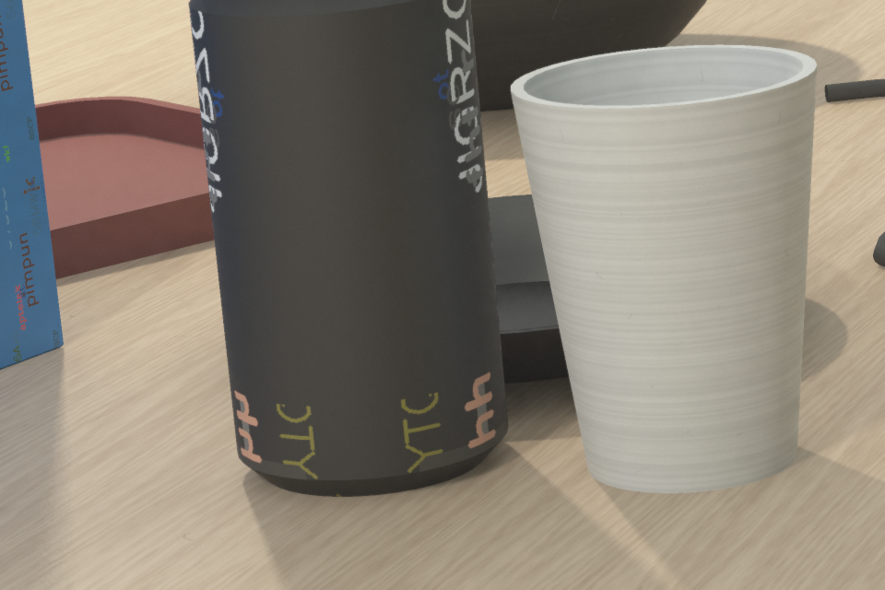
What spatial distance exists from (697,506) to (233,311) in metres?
0.119

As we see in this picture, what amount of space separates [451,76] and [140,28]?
697 millimetres

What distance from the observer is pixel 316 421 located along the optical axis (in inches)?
32.58

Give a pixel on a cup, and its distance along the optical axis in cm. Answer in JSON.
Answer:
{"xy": [677, 254], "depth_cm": 79.6}

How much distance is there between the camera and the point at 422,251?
2.691 ft

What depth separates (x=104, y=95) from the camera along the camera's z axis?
1.360 metres

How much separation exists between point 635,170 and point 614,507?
79mm

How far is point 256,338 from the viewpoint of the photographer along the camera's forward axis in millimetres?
831

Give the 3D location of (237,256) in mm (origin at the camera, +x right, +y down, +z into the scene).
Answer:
(-48, -9, 829)

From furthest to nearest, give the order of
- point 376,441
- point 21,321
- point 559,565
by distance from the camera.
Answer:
point 21,321
point 376,441
point 559,565

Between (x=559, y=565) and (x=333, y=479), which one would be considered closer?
(x=559, y=565)

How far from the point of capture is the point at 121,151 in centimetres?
123.8

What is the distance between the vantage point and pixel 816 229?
1.051 metres

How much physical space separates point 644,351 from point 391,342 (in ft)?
0.196

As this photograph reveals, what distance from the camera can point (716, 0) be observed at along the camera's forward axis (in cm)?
144.1

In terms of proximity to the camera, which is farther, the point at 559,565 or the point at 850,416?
the point at 850,416

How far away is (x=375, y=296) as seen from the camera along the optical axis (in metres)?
0.819

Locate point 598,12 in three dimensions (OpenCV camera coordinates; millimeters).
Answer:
(53, -97, 1219)
